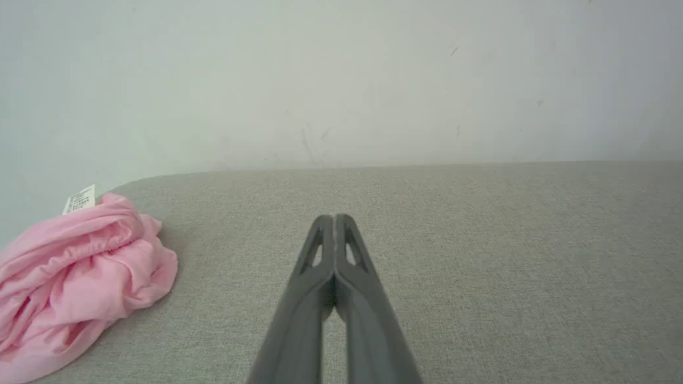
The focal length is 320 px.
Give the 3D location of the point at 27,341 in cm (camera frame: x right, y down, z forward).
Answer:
(-22.5, 10.8, 22.5)

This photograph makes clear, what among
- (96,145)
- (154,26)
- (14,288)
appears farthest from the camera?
(96,145)

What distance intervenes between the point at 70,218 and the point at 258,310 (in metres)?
0.160

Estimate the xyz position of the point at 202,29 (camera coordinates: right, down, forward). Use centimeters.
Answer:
(-20.6, -24.2, 46.5)

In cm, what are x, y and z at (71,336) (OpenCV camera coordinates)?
(-19.5, 10.4, 23.0)

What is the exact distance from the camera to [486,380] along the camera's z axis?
200 millimetres

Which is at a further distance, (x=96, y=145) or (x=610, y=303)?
(x=96, y=145)

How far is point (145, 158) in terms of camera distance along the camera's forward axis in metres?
0.605

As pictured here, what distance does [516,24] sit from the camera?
44.5 cm

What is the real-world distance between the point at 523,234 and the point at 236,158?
483mm

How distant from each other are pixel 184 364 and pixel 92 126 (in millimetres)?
538

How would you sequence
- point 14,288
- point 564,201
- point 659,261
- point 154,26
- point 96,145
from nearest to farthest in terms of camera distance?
point 14,288
point 659,261
point 564,201
point 154,26
point 96,145

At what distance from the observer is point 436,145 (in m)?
0.570

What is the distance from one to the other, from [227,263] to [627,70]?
0.634 m

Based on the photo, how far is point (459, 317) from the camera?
233 mm

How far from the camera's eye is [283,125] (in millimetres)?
557

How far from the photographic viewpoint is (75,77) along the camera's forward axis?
512 millimetres

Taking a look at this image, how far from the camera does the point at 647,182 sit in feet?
1.235

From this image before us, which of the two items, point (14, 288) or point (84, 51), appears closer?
point (14, 288)

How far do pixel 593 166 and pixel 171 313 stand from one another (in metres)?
0.514

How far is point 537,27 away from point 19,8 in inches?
30.28

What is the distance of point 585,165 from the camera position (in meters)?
0.422

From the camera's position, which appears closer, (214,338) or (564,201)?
(214,338)
